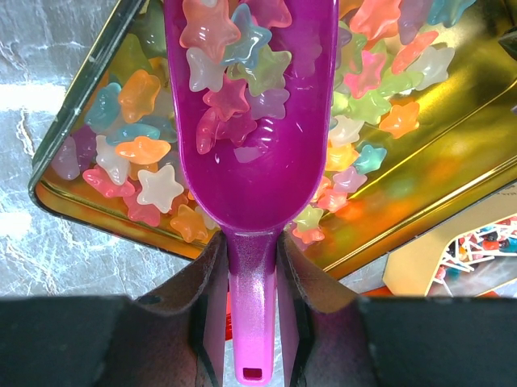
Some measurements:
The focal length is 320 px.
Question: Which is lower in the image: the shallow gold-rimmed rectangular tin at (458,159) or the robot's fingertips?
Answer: the robot's fingertips

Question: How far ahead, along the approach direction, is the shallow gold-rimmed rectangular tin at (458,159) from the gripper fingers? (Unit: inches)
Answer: around 1.7 in

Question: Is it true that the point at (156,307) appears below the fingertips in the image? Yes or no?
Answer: yes

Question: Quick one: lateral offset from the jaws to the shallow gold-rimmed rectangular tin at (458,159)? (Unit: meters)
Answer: 0.112 m right

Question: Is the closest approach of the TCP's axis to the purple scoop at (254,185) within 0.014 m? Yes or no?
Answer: no

